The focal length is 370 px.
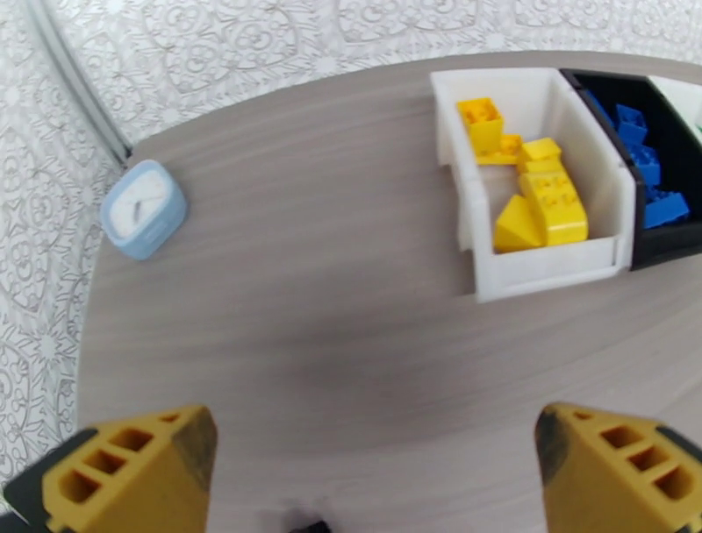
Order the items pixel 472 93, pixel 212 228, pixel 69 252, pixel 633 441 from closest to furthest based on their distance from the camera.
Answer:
1. pixel 633 441
2. pixel 472 93
3. pixel 212 228
4. pixel 69 252

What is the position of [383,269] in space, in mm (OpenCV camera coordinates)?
(14, 10, 280)

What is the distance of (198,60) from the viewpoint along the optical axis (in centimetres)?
40.2

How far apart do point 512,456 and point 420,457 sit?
0.059m

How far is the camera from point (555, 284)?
0.217m

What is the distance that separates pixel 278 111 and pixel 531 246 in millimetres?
329

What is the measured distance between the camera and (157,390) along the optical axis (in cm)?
25.0

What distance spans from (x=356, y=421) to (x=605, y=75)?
36.5 cm

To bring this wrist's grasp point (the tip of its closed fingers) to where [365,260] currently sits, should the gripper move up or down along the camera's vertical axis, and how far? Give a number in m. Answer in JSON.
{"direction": "up", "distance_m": 0.045}

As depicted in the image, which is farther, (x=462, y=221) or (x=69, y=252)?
(x=69, y=252)

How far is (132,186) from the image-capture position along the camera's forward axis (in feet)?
1.083

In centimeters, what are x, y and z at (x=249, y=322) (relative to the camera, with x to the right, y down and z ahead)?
(-9.0, 5.1, 27.2)

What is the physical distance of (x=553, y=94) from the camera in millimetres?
268

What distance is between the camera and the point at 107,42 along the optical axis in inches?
13.12

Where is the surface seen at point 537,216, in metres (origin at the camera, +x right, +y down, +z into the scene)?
(0.119, -0.028, 0.233)

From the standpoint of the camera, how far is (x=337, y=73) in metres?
0.457

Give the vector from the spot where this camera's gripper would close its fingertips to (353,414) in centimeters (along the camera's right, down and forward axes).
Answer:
(-1.1, 5.5, 13.5)

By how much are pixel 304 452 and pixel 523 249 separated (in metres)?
0.204

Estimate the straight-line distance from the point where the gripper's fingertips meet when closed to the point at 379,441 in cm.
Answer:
14.2

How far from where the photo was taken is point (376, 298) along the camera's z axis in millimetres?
268

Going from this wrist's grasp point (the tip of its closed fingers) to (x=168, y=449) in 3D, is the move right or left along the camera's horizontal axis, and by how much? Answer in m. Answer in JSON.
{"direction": "left", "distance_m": 0.048}

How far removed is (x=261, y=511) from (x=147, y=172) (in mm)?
339

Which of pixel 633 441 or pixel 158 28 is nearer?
pixel 633 441

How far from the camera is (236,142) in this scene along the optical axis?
39.5 cm

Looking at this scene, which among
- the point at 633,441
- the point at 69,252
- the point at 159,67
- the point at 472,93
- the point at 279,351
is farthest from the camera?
the point at 159,67

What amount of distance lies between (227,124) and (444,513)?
46.3 centimetres

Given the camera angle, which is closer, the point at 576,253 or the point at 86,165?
the point at 576,253
